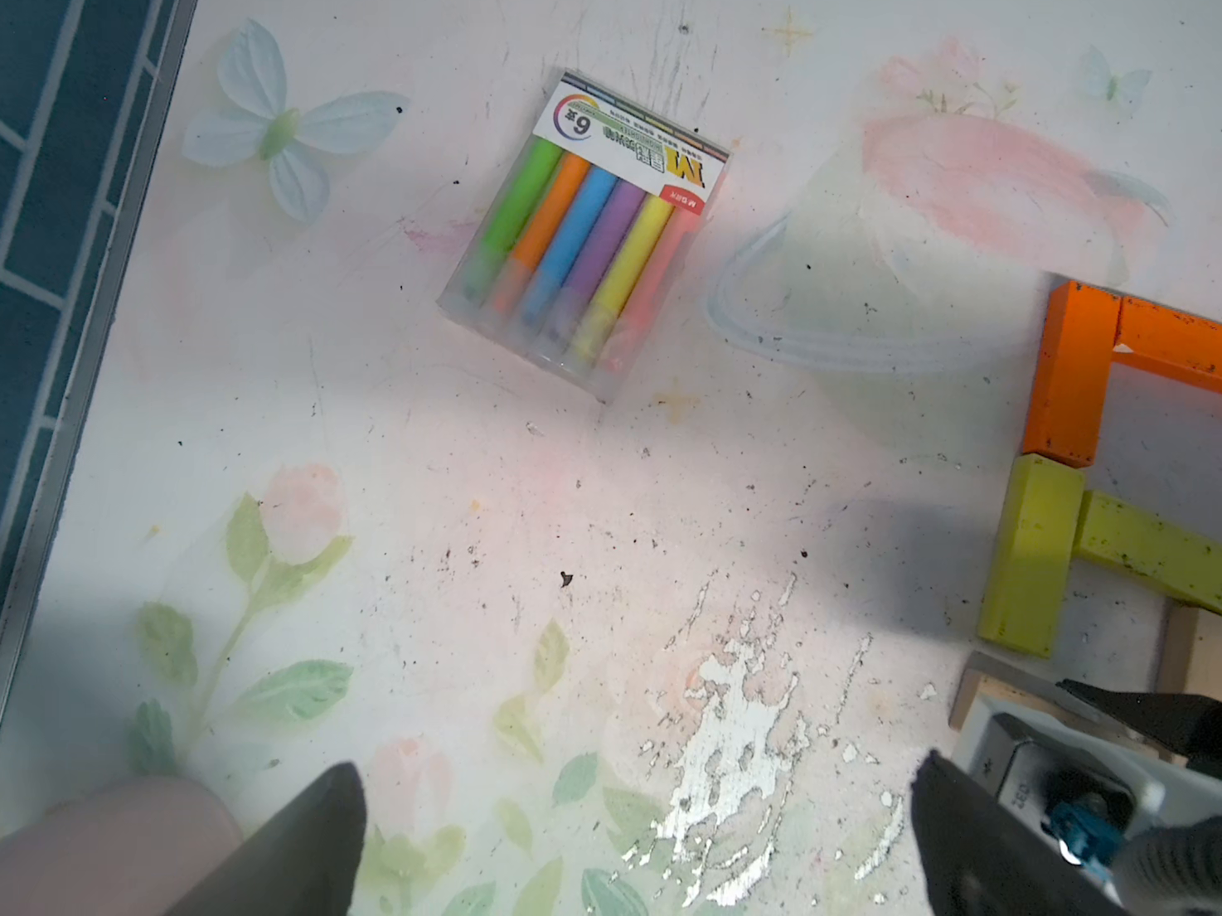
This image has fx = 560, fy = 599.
How long is the orange block at (1083, 309) physically (millimetres)? A rough figure will do. -> Approx. 92 millimeters.
Estimate the camera's range to the orange block at (1083, 309). Answer in millimetres. A rough figure will do. -> Approx. 296 millimeters.
